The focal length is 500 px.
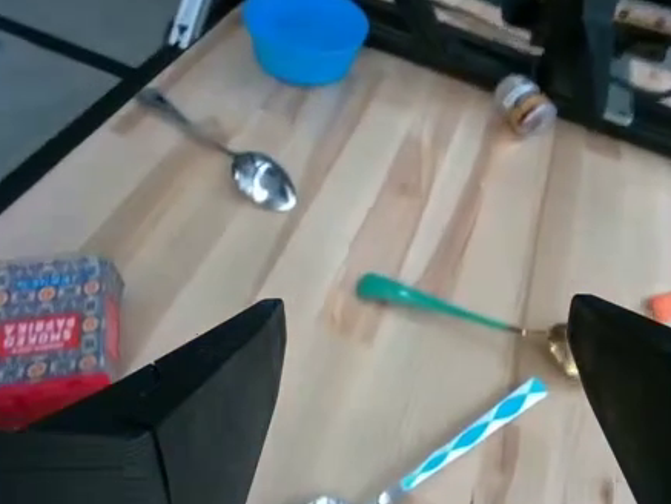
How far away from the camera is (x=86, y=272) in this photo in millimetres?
303

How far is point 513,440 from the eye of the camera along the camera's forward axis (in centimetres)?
31.6

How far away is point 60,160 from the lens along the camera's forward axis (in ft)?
1.34

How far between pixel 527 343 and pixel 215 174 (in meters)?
0.28

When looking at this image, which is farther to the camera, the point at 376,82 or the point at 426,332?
the point at 376,82

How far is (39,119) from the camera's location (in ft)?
5.04

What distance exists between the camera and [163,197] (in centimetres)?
39.8

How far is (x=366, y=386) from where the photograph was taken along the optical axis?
0.33m

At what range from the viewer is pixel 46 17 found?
70.48 inches

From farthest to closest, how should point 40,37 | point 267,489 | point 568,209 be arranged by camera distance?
1. point 40,37
2. point 568,209
3. point 267,489

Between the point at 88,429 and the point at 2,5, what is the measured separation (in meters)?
2.22

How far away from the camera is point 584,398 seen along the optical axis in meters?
0.34

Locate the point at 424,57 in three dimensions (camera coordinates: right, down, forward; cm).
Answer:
(9.6, -21.0, 52.8)

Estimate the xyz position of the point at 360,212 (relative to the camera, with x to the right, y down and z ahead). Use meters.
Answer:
(0.021, -0.032, 0.409)

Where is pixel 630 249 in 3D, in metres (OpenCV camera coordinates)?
(0.263, -0.002, 0.419)

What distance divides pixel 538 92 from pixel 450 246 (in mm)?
196

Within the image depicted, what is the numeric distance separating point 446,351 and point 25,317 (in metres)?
0.25

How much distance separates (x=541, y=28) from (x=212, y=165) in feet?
0.89

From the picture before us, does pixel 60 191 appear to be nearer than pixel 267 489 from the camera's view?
No

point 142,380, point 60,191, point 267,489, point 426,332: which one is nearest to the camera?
point 142,380

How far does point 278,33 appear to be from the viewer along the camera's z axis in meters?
0.51

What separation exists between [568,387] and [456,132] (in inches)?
10.23
